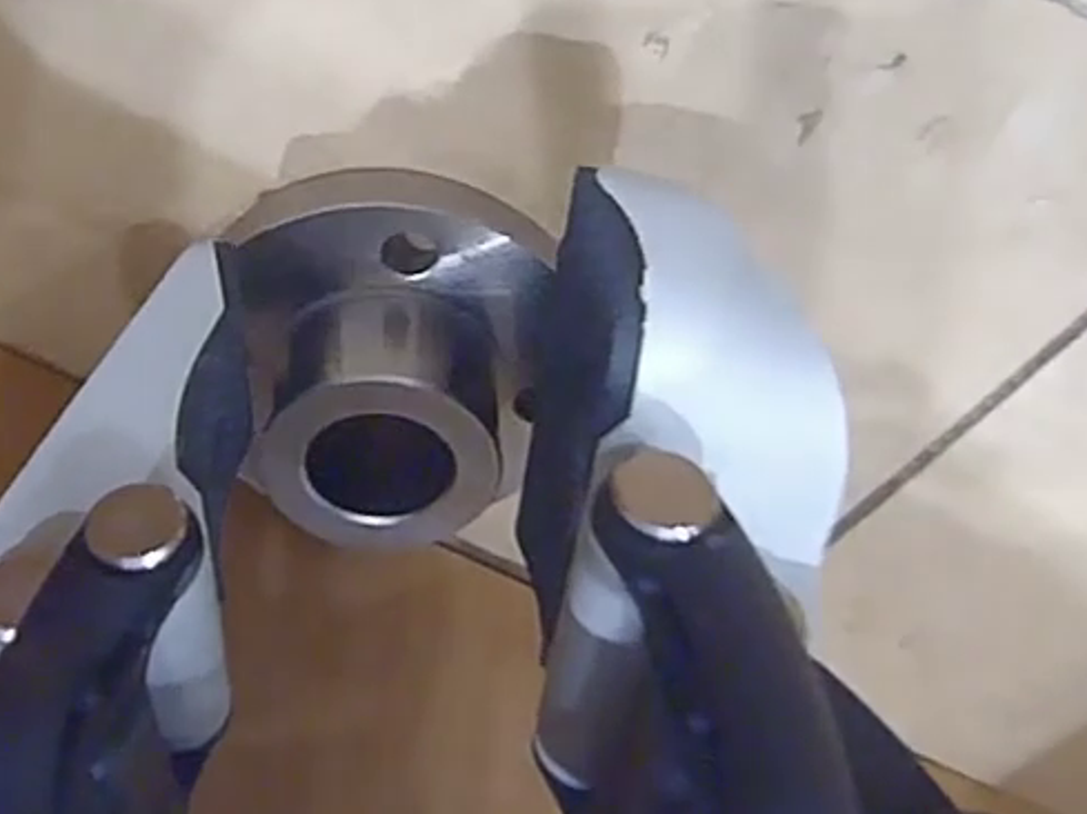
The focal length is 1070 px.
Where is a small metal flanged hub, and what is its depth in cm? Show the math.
Pixel: (385, 294)
Opposite edges: (390, 170), (390, 546)
Apparent size = 546 − 170 = 376 px
True size ≈ 4.6 cm
Depth = focal length × true size / apparent size = 1070 × 4.6 / 376 = 13.1 cm
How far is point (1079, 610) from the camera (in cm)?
15.4
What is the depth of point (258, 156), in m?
0.132
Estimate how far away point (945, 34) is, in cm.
11.1
